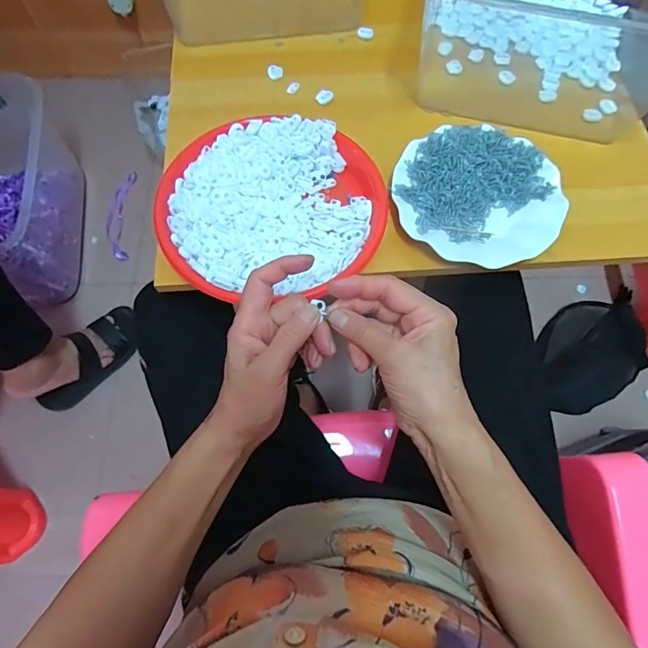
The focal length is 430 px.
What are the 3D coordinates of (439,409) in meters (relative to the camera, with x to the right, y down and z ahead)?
(0.075, 0.055, 0.277)

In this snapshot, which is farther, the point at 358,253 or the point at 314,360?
the point at 358,253

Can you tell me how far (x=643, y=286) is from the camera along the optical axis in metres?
0.84

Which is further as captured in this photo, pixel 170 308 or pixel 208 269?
pixel 170 308

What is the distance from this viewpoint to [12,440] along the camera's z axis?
0.80 metres

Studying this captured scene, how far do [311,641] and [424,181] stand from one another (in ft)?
1.40

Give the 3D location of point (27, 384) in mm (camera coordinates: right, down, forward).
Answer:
(-528, 108, 761)

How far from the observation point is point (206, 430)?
314 millimetres

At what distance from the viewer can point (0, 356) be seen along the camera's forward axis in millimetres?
696

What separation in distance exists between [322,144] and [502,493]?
38.9 centimetres

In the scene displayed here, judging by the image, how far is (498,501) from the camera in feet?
0.92

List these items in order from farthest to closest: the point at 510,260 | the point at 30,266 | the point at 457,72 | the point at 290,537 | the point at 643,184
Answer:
the point at 30,266 > the point at 457,72 > the point at 643,184 > the point at 510,260 > the point at 290,537

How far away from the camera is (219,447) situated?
311mm

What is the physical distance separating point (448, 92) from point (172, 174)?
35.7cm

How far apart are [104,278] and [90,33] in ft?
2.27

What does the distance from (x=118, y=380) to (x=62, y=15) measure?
3.024ft

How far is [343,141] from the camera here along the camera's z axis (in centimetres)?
48.3

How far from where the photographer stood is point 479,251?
445mm

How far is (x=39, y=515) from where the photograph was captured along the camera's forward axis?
788 millimetres

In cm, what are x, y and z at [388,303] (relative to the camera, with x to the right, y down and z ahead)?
(4.7, -1.5, 30.9)

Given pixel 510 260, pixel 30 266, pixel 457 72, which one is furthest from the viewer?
pixel 30 266

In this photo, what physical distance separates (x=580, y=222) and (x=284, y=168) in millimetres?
348
